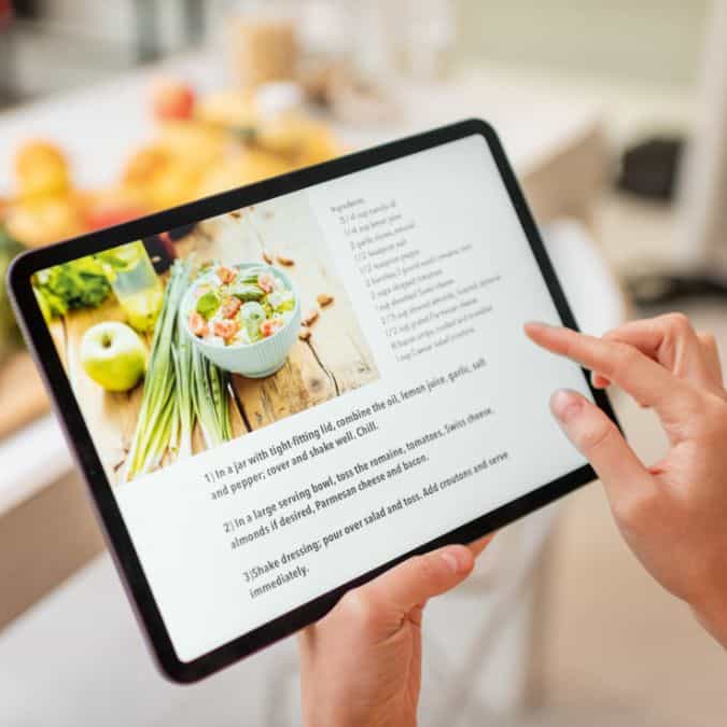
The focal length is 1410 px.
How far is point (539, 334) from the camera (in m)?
0.649
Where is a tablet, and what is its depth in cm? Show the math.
Pixel: (306, 382)
Opposite edges: (95, 503), (543, 249)
Apparent size = √((543 − 95)² + (503 − 249)²) = 515 px
True size ≈ 22.5 cm
Distance = focal length × true size / apparent size = 1410 × 22.5 / 515 = 61.6 cm
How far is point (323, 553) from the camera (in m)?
0.610
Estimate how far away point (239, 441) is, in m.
0.606
